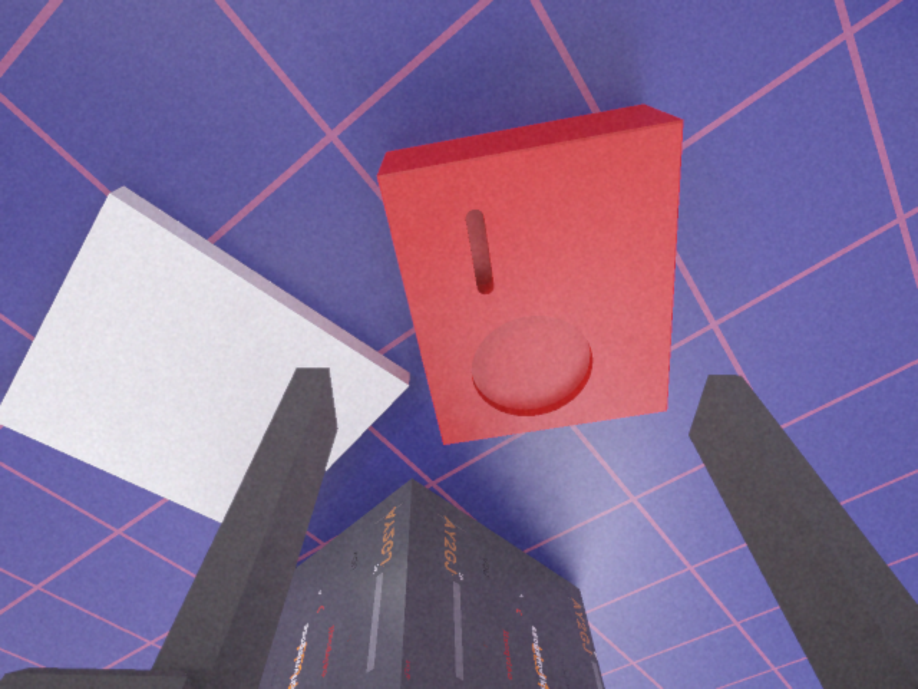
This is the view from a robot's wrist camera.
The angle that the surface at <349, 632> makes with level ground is 90°.
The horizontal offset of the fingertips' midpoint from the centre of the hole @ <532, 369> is 2.7 centimetres.
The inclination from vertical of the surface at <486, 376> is 90°.
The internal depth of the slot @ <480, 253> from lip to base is 0.6 centimetres.
